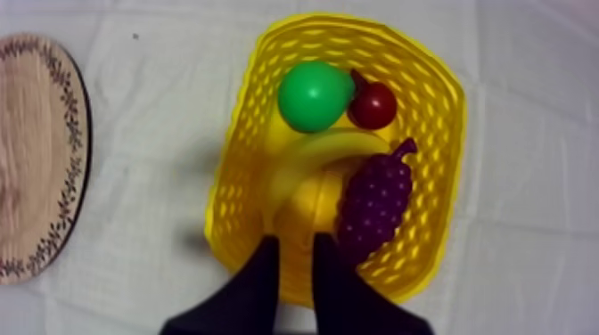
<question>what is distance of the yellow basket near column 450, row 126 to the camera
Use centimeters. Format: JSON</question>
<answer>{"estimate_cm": 27.4}</answer>
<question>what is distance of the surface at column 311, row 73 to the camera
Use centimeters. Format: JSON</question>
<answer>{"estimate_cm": 28.9}</answer>
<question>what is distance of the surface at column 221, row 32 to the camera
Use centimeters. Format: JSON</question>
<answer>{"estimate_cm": 33.9}</answer>
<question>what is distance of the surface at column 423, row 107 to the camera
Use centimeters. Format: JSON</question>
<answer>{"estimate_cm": 30.5}</answer>
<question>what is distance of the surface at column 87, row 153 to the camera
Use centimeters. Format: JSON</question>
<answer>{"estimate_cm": 29.7}</answer>
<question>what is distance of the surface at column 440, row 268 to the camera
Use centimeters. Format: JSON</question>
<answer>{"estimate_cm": 34.3}</answer>
